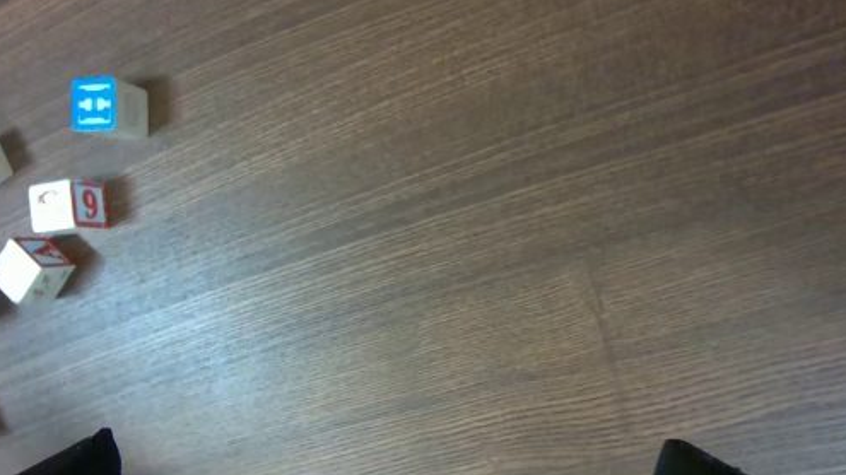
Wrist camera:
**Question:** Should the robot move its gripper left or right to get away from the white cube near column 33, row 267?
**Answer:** right

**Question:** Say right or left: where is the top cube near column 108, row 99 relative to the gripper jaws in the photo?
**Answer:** left

